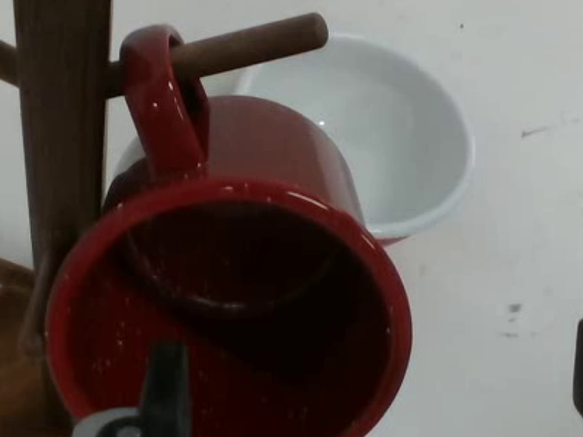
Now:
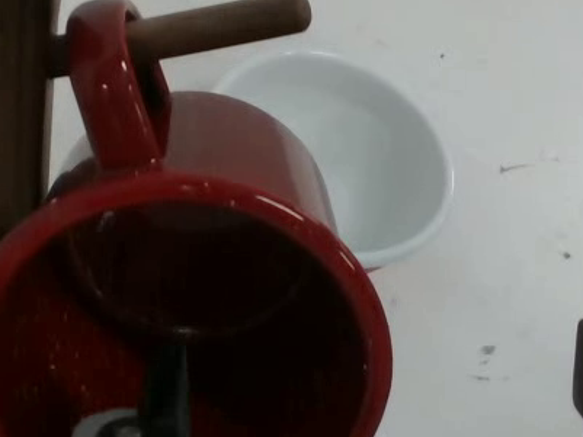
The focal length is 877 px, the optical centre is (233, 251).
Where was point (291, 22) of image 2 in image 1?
[312, 41]
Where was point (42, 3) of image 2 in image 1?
[102, 43]
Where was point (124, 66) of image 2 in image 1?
[170, 85]
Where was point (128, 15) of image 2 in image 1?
[172, 40]
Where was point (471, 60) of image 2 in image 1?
[490, 28]
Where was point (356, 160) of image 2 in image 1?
[381, 135]
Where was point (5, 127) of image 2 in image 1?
[71, 142]
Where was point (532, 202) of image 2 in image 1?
[554, 164]
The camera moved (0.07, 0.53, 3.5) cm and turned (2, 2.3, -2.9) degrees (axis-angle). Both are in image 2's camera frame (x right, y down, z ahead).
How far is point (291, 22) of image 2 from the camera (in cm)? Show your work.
Match in image 1: (312, 41)
Lens distortion: small
Corrected for the turn = (312, 41) rotated by (-2, -2.3, 2.9) degrees = (286, 77)
Disparity in y = 77 - 22 = 55 px
Pixels from centre = 77 - 251 = -174 px
Depth = (focal length * move down - pixels from centre * move ahead) / disparity = (877 * 0.53 - (-174) * 3.5) / 55 = (464.81 - (-609)) / 55 = 1073.81 / 55 = 19.5 cm
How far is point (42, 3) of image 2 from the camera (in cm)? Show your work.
Match in image 1: (102, 43)
Lens distortion: small
Corrected for the turn = (102, 43) rotated by (-2, -2.3, 2.9) degrees = (77, 67)
Disparity in y = 67 - 3 = 64 px
Pixels from centre = 67 - 251 = -184 px
Depth = (focal length * move down - pixels from centre * move ahead) / disparity = (877 * 0.53 - (-184) * 3.5) / 64 = (464.81 - (-644)) / 64 = 1108.81 / 64 = 17.3 cm
